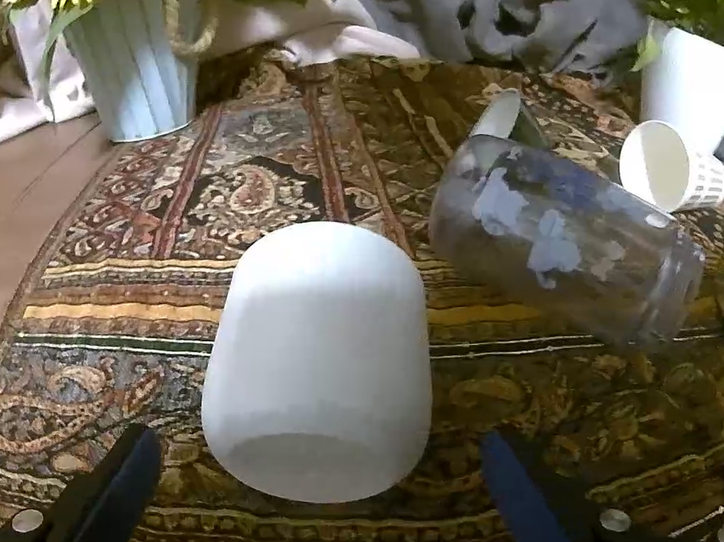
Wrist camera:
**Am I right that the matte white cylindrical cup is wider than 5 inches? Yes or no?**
No.

